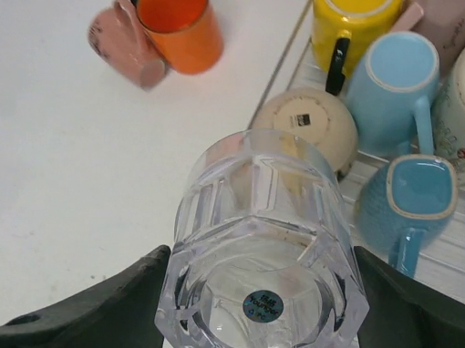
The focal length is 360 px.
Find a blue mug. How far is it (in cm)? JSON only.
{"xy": [390, 93], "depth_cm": 28.3}
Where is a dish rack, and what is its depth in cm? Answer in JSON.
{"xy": [458, 263], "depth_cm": 38.0}
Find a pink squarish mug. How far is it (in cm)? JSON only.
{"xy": [117, 36], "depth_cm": 43.8}
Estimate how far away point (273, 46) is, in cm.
47.5
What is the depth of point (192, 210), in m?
0.125
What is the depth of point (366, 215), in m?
0.310
